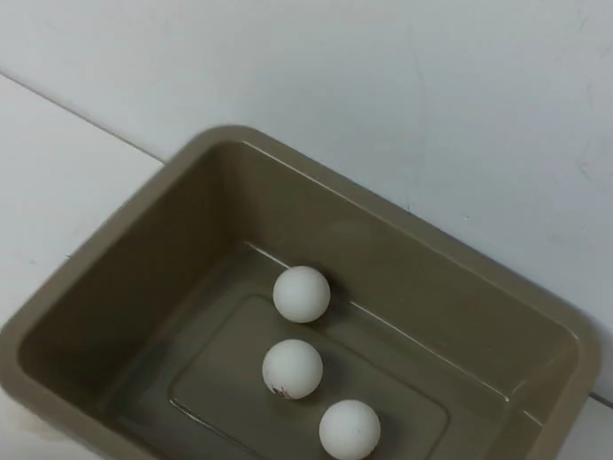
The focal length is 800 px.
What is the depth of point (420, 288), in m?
0.548
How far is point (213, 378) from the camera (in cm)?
55.4
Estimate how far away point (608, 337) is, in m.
0.533
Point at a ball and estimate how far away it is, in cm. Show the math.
Position in the image: (301, 294)
Endpoints: (272, 294), (330, 294)
Span in the image = 330 - 272 = 58 px
Real span: about 4.0 cm
Depth = focal length * real span / span in the image = 800 * 4.0 / 58 = 55.2 cm
